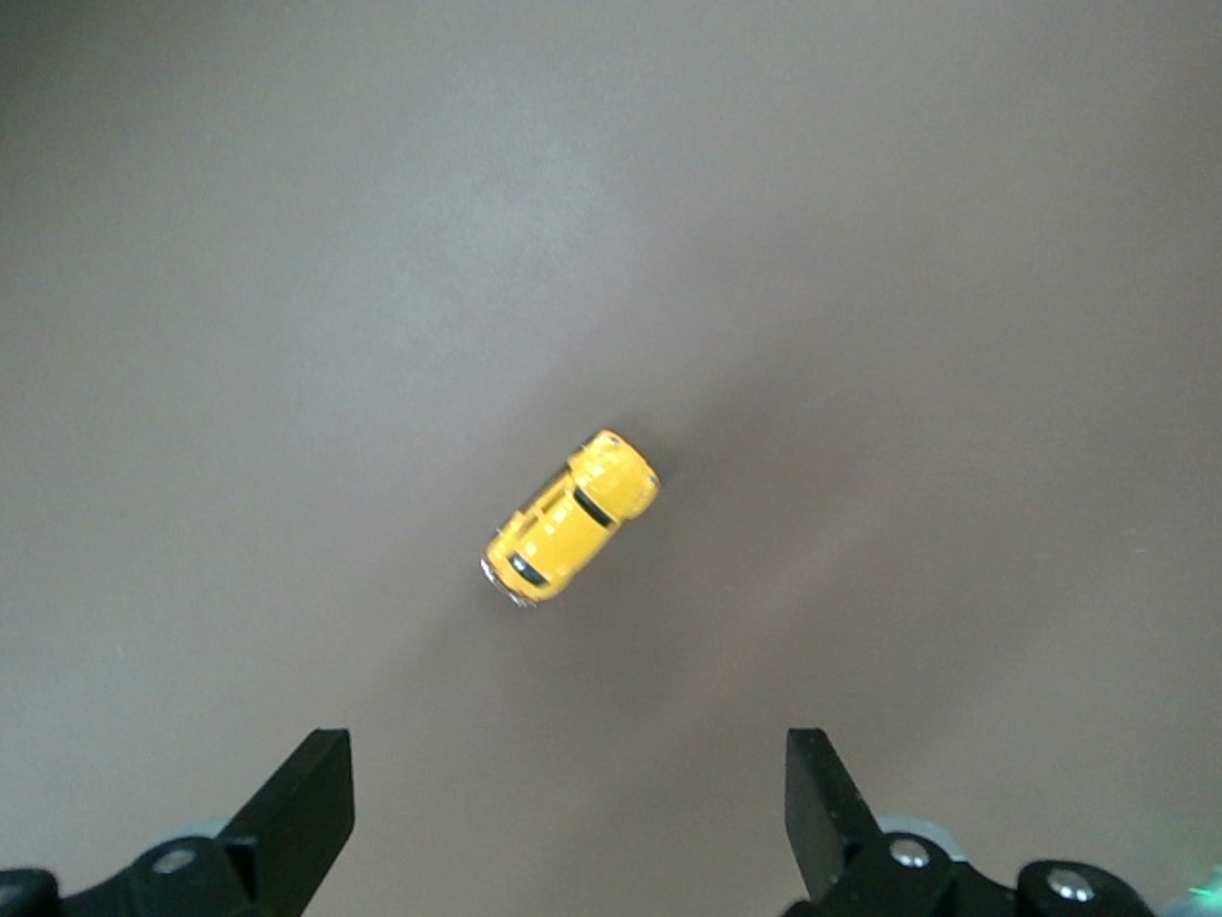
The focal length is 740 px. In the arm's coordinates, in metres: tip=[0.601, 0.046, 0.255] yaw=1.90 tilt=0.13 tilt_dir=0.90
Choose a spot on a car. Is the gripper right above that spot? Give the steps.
Car: pixel (569, 518)
Spot straight below the gripper: (566, 497)
Error right in the image ≈ 0.001 m
Error up in the image ≈ -0.011 m
Image right, in the arm's axes = (cos(yaw), sin(yaw)) = (cos(1.90), sin(1.90)) = (-0.323, 0.946)
Image up, in the arm's axes = (-sin(yaw), cos(yaw)) = (-0.946, -0.323)
Move = error right × image right + error up × image up = 0.001 × (-0.323, 0.946) + (-0.011) × (-0.946, -0.323) = (0.010, 0.004) m
Goal = tip + move = (0.601, 0.046) + (0.010, 0.004) = (0.611, 0.050) m
Length of the move = √(0.010² + 0.004²) = 0.011 m
Lined up (within 0.02 m)? 0.011 < 0.02, so yes
